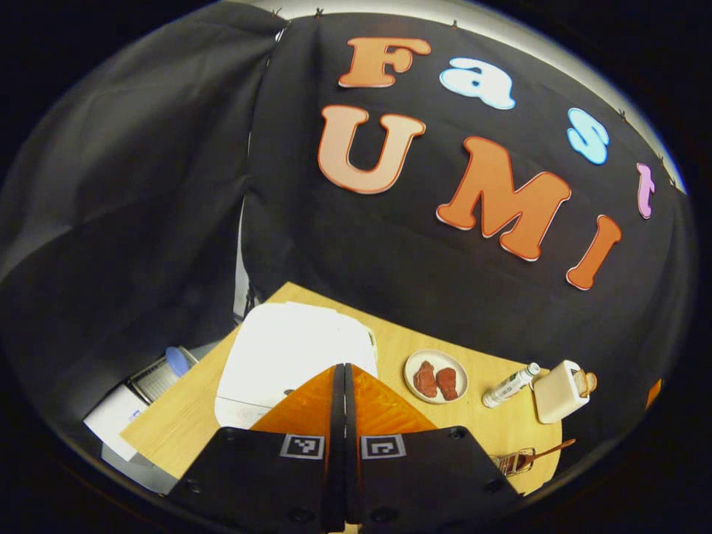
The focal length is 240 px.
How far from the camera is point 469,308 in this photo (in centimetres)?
70.8

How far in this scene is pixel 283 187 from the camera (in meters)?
0.82

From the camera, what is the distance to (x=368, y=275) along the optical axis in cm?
81.6

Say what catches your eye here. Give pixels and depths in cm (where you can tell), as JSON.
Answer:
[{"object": "white boxy holder", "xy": [559, 390]}, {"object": "slim white bottle", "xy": [509, 384], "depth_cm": 42.3}, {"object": "pale wooden table", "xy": [187, 419], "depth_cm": 27.4}, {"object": "small round white plate", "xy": [435, 375], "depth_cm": 54.7}]

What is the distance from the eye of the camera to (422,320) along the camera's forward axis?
2.635 feet

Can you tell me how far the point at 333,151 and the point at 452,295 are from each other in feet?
2.15

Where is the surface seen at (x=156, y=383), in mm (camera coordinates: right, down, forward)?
(-997, 667, 730)

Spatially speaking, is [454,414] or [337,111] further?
[337,111]

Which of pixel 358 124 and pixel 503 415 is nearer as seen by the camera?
pixel 503 415

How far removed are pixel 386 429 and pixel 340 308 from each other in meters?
0.71

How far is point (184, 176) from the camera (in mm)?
527

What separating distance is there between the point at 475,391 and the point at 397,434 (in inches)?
26.50

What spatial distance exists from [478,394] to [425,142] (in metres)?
0.82

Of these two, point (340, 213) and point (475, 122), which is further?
point (340, 213)

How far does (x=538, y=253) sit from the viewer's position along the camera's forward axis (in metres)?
0.55

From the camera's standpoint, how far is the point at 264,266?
1.00 m

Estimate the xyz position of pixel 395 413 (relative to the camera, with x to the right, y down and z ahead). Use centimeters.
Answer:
(1.9, 7.3, 8.5)

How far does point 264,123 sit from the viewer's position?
2.254 feet
